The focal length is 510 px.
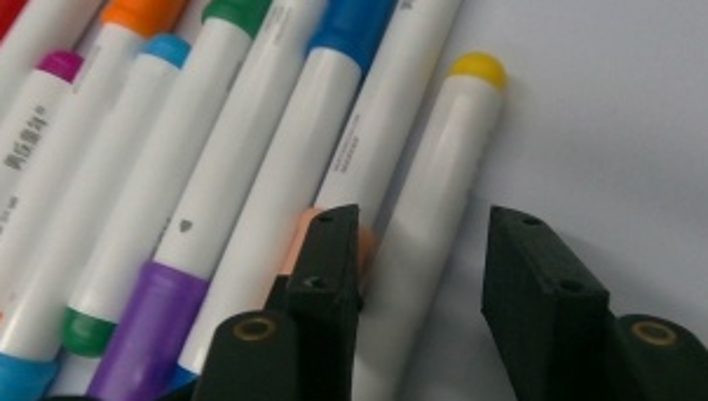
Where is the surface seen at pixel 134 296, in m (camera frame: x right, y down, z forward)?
(-0.050, 0.022, 0.118)

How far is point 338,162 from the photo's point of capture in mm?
121

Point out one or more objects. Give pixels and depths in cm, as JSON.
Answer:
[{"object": "yellow marker", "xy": [427, 233], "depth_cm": 11.3}]

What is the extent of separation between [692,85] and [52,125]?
167 millimetres

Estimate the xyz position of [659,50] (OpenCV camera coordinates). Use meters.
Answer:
(0.078, -0.038, 0.127)

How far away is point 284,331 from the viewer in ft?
0.21

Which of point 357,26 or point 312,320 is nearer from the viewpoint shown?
point 312,320

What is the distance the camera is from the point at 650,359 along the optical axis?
0.06 m

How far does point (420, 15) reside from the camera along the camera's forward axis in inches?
5.05

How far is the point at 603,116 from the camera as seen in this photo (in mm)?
125

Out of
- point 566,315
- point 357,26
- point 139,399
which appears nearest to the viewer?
point 566,315

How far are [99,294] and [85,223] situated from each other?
20 mm

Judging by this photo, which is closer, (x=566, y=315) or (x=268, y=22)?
(x=566, y=315)

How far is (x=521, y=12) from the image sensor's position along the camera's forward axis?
13.9 cm

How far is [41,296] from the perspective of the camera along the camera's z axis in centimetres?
12.5

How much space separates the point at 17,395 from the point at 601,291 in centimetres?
13.0

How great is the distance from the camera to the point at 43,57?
0.502 ft

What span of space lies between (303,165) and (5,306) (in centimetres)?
8.4
